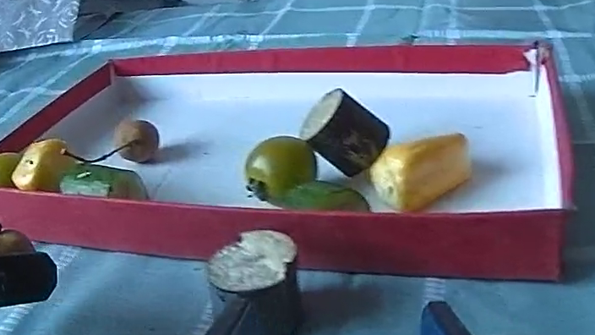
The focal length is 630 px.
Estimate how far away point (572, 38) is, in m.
0.51
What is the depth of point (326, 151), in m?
0.31
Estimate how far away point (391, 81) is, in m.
0.41
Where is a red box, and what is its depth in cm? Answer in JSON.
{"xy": [504, 227], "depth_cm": 23.2}
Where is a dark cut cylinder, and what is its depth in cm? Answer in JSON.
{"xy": [340, 128], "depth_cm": 30.9}
